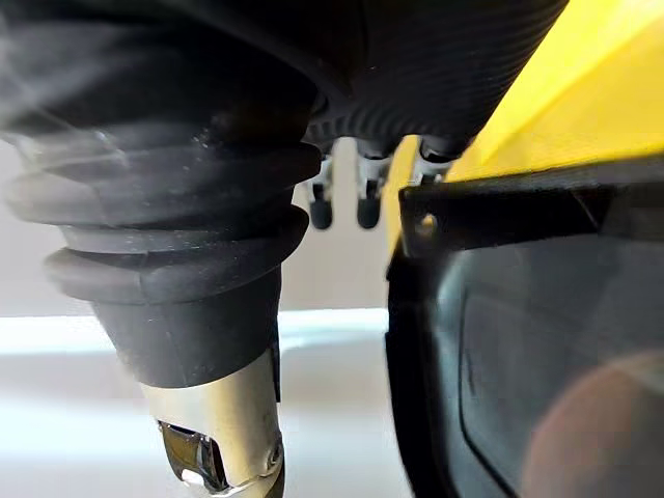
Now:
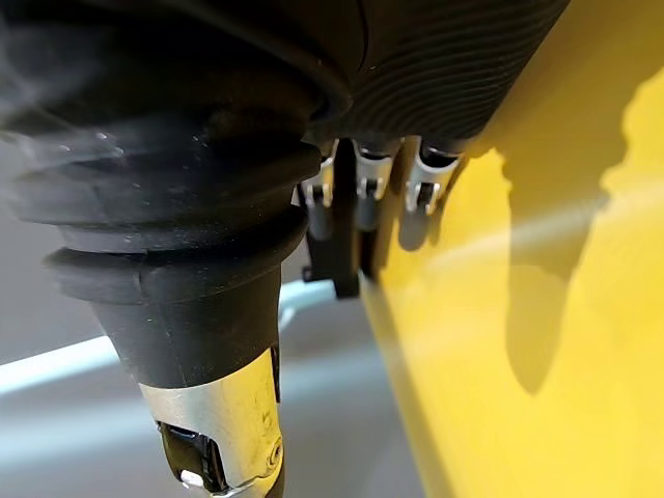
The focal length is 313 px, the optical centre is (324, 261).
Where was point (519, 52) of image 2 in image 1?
on the gripper
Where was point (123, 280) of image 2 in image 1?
on the gripper
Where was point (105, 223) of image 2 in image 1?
on the gripper
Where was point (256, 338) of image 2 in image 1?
on the gripper
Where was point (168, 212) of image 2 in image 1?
on the gripper
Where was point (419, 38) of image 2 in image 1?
on the gripper
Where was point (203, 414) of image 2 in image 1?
moved
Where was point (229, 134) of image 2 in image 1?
on the gripper
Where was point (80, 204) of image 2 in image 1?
on the gripper
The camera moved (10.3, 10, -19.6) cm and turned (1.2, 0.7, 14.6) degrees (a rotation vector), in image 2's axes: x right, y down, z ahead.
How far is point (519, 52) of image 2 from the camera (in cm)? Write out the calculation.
Same point in image 1: it moves with the camera, so can't triangulate
Depth by eye ≈ 7.0 cm
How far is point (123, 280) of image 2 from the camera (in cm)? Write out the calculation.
Same point in image 1: it moves with the camera, so can't triangulate
Depth by eye ≈ 6.0 cm
